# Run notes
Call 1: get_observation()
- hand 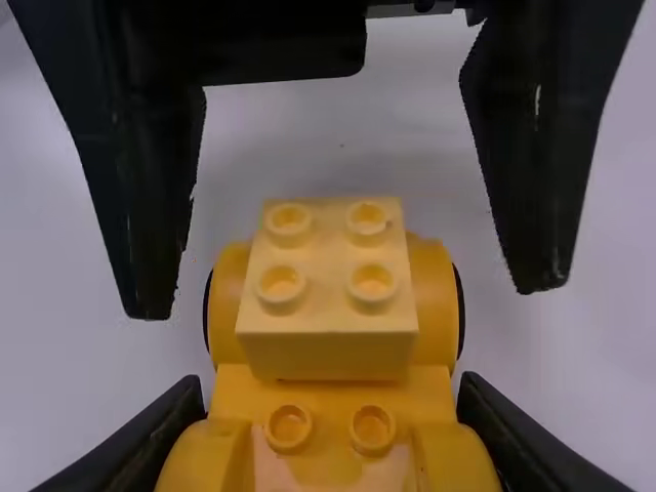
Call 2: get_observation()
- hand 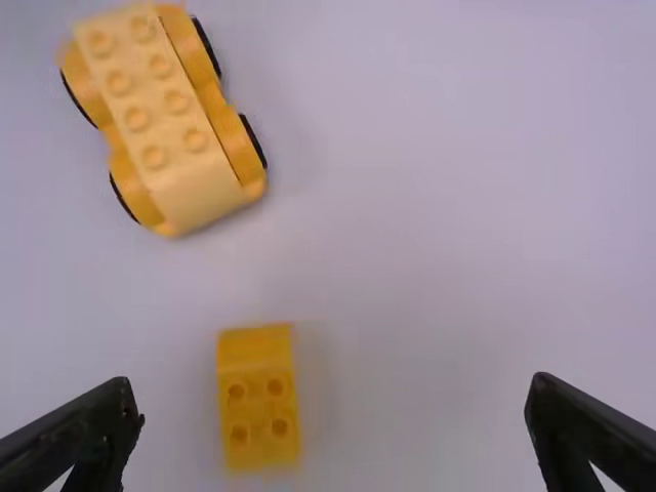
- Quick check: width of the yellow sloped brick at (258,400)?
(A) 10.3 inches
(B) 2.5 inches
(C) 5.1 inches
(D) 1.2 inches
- (D) 1.2 inches
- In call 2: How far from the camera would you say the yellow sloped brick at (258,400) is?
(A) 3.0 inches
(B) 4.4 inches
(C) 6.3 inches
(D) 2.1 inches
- (C) 6.3 inches
